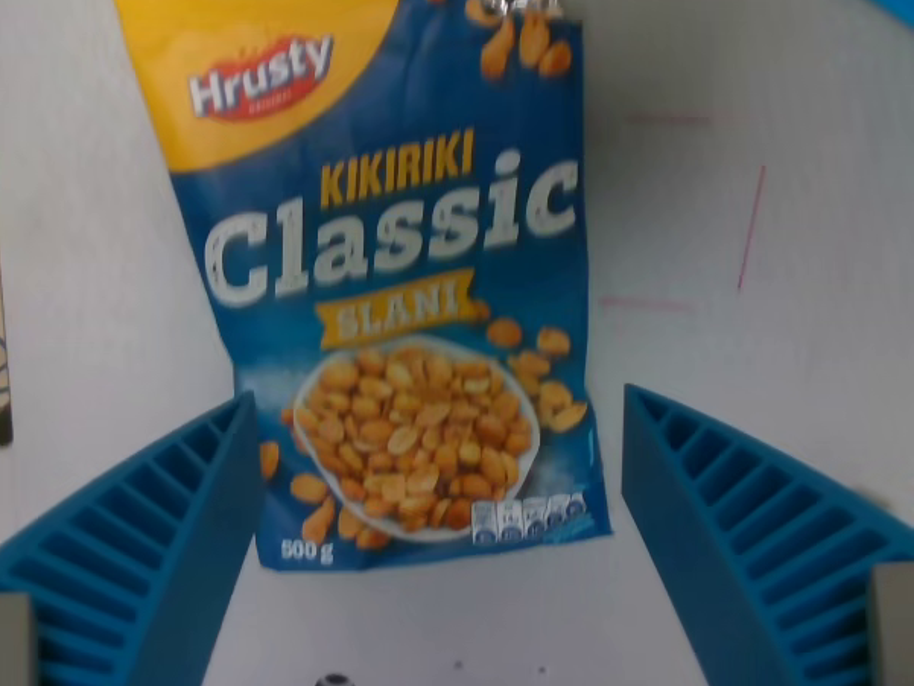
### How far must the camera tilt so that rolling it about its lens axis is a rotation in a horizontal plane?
21°.

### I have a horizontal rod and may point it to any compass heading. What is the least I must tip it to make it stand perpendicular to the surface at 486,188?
81°.

